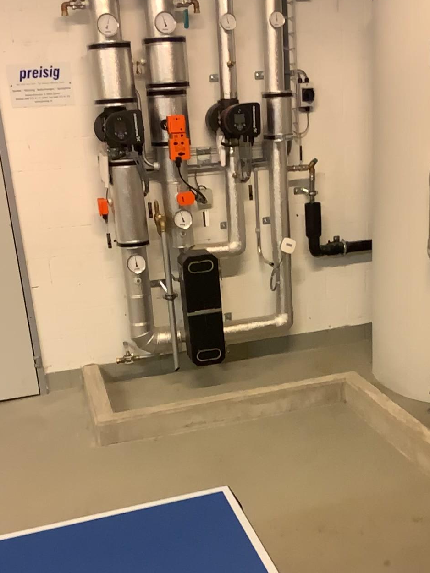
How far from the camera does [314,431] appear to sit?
336 centimetres

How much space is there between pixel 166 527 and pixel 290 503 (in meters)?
1.52

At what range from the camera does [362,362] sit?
4124 millimetres

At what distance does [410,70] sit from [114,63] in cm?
137

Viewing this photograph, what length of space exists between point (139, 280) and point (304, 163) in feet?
3.73

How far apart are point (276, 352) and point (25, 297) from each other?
4.72 feet

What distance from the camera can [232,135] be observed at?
12.7 feet

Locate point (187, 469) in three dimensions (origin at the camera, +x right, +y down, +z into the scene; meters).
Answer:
(-0.12, 0.79, 3.11)

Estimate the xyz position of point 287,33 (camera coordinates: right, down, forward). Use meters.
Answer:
(0.38, -1.33, 3.91)

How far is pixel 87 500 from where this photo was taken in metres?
2.93

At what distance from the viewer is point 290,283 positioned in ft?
14.2

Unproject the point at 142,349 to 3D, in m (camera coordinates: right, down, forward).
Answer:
(-0.40, 0.35, 4.08)

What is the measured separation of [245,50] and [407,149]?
1.04 metres

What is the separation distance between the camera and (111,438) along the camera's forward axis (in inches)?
133

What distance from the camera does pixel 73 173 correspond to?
3864 millimetres

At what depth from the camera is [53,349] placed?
160 inches

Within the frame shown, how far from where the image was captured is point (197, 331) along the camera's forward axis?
381cm

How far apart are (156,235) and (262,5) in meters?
1.26
